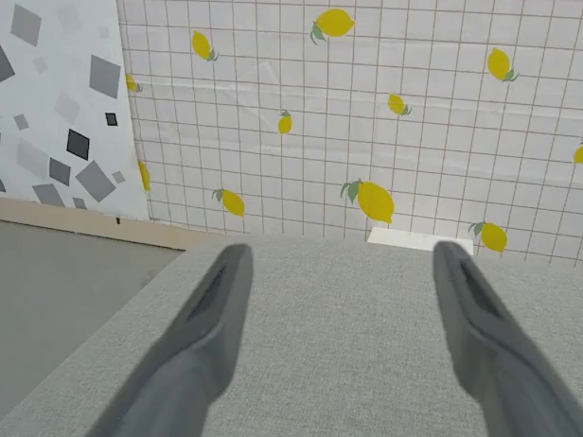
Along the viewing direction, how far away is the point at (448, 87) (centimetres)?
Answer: approx. 87 centimeters
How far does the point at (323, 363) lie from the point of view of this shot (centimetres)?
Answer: approx. 33 centimeters
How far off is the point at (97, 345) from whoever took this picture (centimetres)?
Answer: approx. 38 centimeters
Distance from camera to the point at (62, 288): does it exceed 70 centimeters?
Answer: yes
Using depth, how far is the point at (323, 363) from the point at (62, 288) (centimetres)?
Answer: approx. 97 centimeters
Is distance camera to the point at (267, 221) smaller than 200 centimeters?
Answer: yes
